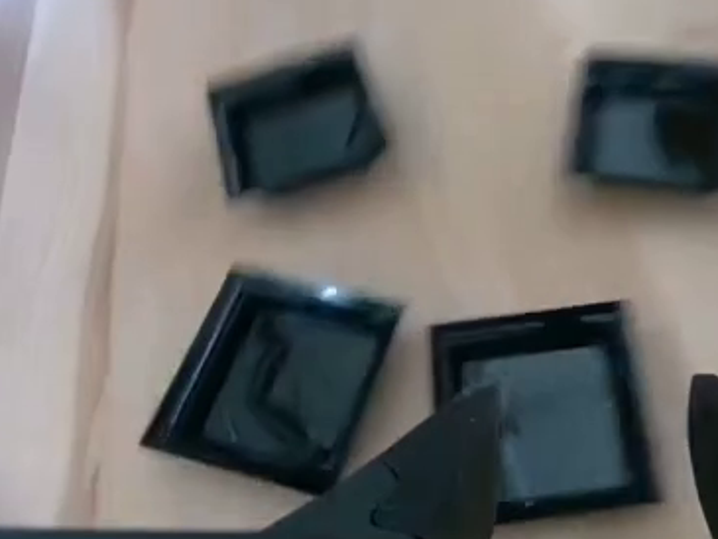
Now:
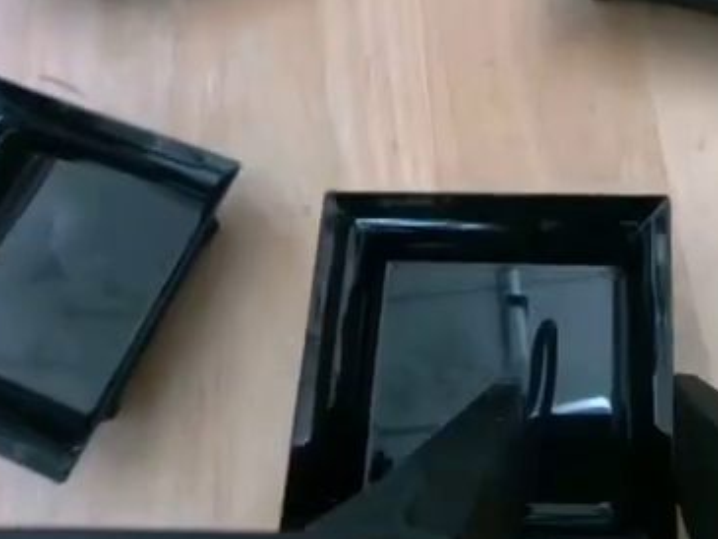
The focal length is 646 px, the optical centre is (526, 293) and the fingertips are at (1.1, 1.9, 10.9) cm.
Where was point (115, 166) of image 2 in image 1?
[317, 316]
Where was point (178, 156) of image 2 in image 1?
[364, 304]
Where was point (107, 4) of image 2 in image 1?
[289, 213]
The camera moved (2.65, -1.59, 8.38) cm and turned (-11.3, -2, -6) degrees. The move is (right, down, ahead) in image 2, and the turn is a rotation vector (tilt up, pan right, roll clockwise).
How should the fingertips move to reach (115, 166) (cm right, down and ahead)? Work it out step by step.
In image 1: (317, 316)
Lens distortion: small
Corrected for the turn = (317, 316) rotated by (11.3, 2, 6) degrees = (344, 167)
Shift in x = 344 − 115 = 229 px
Pixels from centre = 344 − 526 = -182 px
Depth = (focal length × move right − pixels from centre × move ahead) / shift = (646 × 2.65 − (-182) × 8.38) / 229 = (1711.9 − (-1525.16)) / 229 = 3237.06 / 229 = 14.1 cm
Right of the camera = (x − centre x) × depth / focal length = (115 − 526) × 14.1 / 646 = -9.0 cm
Down from the camera = (y − centre y) × depth / focal length = (166 − 293) × 14.1 / 646 = -2.8 cm
From the fingertips = (right, down, depth) − fingertips = (-9.0, -2.8, 14.1) − (1.1, 1.9, 10.9) = (-10.1, -4.7, 3.2) cm
Between the fingers? no
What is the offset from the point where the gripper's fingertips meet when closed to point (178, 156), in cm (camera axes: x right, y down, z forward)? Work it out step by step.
In image 1: (364, 304)
Lens distortion: small
Corrected for the turn = (364, 304) rotated by (11.3, 2, 6) degrees = (391, 160)
Shift in x = 391 − 178 = 213 px
Pixels from centre = 391 − 526 = -135 px
Depth = (focal length × move right − pixels from centre × move ahead) / shift = (646 × 2.65 − (-135) × 8.38) / 213 = (1711.9 − (-1131.3)) / 213 = 2843.2 / 213 = 13.3 cm
Right of the camera = (x − centre x) × depth / focal length = (178 − 526) × 13.3 / 646 = -7.2 cm
Down from the camera = (y − centre y) × depth / focal length = (156 − 293) × 13.3 / 646 = -2.8 cm
From the fingertips = (right, down, depth) − fingertips = (-7.2, -2.8, 13.3) − (1.1, 1.9, 10.9) = (-8.3, -4.7, 2.4) cm
Between the fingers? no
